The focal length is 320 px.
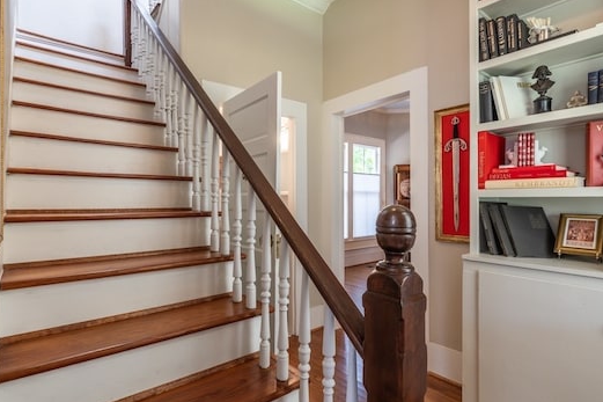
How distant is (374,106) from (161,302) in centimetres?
233

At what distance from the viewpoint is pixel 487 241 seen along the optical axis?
177cm

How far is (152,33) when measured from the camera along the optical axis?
7.95 feet

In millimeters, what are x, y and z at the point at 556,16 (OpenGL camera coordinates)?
(1364, 986, -1807)

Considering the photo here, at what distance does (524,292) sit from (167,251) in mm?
1795

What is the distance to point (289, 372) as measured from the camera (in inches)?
52.3

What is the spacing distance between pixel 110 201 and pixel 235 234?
79cm

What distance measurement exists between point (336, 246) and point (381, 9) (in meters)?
2.08

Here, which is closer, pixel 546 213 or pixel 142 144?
pixel 546 213

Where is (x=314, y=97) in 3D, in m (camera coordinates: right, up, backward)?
(0.12, 1.01, -3.22)

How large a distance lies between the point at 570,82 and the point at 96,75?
310 cm

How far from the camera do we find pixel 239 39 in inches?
108

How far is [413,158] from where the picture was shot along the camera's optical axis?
2477 millimetres

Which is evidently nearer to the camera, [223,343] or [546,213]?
[223,343]

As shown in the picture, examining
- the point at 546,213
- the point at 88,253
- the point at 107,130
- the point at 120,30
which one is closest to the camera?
the point at 88,253

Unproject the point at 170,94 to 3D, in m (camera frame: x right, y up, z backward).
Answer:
(-0.92, 0.75, -2.26)

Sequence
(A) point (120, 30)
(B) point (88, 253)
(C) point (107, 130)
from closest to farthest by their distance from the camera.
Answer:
(B) point (88, 253) → (C) point (107, 130) → (A) point (120, 30)

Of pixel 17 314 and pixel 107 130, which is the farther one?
pixel 107 130

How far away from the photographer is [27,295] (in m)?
1.15

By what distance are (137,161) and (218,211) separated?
71cm

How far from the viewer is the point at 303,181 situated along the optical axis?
3084 mm

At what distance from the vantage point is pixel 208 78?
102 inches

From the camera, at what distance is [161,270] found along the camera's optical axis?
145 cm
